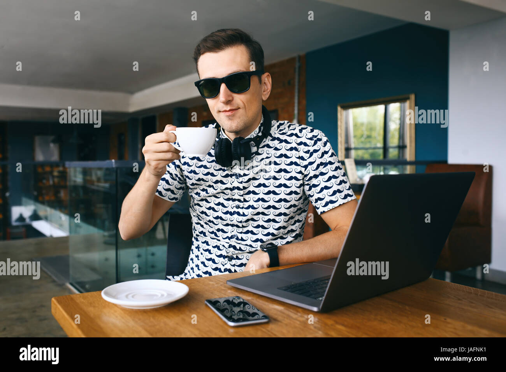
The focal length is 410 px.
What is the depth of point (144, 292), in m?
0.783
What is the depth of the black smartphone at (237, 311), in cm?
70.6
